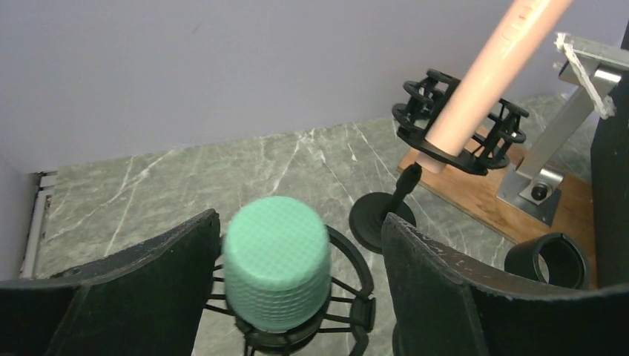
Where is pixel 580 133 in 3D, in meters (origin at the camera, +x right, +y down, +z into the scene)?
(0.605, -0.106, 0.718)

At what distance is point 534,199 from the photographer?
53.6 cm

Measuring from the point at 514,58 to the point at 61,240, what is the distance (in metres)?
0.586

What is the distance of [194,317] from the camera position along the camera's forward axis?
0.116 meters

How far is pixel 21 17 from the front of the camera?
365mm

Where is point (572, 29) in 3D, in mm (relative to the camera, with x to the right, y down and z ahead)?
(524, -305, 641)

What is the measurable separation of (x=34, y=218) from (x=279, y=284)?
57.5 centimetres

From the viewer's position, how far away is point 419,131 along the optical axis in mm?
267

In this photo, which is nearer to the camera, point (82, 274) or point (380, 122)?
point (82, 274)

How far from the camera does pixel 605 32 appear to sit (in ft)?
2.213

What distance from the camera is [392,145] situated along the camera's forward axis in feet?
2.083

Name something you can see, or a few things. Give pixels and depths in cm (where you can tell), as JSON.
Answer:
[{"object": "green microphone", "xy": [276, 271], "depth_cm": 10.3}, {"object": "black shock mount", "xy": [352, 300]}]

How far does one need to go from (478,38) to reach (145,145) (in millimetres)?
632

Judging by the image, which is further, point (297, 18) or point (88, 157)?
point (88, 157)

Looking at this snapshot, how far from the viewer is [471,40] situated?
1.936ft

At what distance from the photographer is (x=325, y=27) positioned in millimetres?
483

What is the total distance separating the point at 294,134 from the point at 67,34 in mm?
365

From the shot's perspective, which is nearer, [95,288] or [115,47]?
[95,288]
